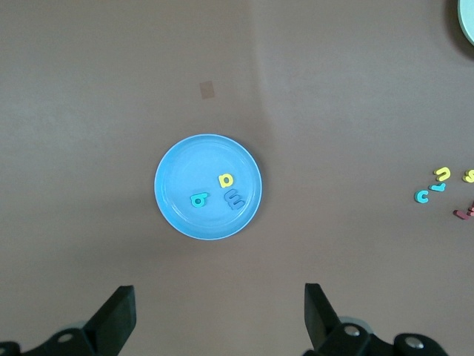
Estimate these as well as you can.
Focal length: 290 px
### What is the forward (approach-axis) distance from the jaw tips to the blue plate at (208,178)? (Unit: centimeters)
Roughly 38.6 centimeters.

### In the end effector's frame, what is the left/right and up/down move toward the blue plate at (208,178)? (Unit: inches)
Shift 1.9 inches to the left and 1.3 inches up.

